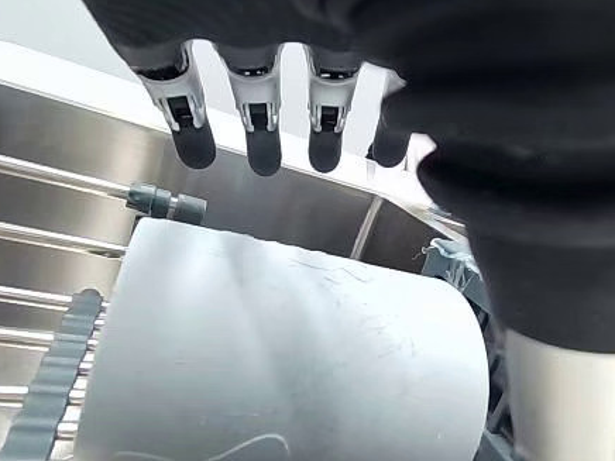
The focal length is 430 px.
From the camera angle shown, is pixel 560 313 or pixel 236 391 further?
pixel 236 391

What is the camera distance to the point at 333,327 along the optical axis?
11.2 cm

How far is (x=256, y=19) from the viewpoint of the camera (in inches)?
2.98

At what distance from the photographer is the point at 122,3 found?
0.077 m

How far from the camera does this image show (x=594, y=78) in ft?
0.147

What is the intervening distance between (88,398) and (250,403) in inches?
1.44

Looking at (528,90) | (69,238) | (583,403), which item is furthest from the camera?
(69,238)

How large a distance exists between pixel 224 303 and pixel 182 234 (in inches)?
0.96

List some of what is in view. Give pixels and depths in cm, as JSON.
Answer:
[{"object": "cup", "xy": [292, 360], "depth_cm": 10.9}]

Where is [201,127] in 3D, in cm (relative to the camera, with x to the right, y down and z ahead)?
(-4.1, -4.1, 16.9)

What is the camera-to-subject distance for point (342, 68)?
0.136 meters

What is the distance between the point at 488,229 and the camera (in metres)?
0.061

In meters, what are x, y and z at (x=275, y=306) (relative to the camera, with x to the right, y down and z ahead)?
(-0.008, 0.020, 0.114)

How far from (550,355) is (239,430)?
73mm

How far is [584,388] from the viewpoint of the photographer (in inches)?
2.67

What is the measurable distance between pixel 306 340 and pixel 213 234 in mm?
42

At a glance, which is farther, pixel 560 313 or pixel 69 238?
pixel 69 238

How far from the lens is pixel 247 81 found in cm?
14.8
